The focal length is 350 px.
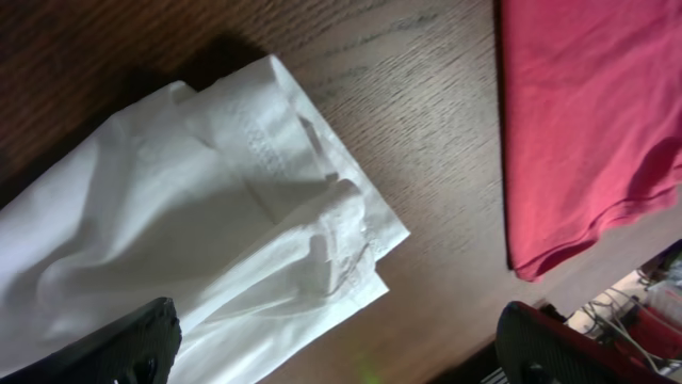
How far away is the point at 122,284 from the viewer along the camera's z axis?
5.42 inches

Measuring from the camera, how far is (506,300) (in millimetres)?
295

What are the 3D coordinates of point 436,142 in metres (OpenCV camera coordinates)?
(0.049, -0.024, 0.172)

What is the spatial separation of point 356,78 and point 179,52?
0.213ft

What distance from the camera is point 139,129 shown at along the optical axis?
11.0 cm

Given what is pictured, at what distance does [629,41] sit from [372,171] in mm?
148

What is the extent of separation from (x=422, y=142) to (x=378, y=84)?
0.132 ft

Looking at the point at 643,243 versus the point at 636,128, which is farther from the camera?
the point at 643,243

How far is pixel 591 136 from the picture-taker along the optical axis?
8.12 inches

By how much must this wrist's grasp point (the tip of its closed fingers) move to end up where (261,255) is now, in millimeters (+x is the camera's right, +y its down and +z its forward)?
(-28, -11, 33)

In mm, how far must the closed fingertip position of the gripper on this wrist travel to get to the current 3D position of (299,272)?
47

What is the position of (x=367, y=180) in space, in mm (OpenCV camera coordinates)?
(14, -5, 166)

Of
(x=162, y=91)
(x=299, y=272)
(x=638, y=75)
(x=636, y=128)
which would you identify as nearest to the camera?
(x=162, y=91)

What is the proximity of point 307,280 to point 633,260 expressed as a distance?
1.256 feet

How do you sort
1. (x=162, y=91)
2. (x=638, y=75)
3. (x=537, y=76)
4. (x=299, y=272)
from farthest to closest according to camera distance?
1. (x=638, y=75)
2. (x=537, y=76)
3. (x=299, y=272)
4. (x=162, y=91)

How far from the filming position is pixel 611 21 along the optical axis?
0.17m

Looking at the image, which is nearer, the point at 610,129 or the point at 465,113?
the point at 465,113

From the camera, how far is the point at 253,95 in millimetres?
111

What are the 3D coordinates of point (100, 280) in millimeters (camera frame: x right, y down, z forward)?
(-94, 35, 136)

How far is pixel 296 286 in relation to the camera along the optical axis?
14.3cm

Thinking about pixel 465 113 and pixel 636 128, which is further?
pixel 636 128

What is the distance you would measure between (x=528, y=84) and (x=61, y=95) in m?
0.19

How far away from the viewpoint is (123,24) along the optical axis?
0.337ft

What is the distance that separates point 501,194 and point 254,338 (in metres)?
0.17

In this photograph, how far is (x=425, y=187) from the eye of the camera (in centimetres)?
18.6

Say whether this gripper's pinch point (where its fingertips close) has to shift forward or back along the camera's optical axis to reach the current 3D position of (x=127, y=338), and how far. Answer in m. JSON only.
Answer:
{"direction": "back", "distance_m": 0.022}

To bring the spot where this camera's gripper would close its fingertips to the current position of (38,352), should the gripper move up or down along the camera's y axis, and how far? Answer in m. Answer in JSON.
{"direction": "down", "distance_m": 0.032}
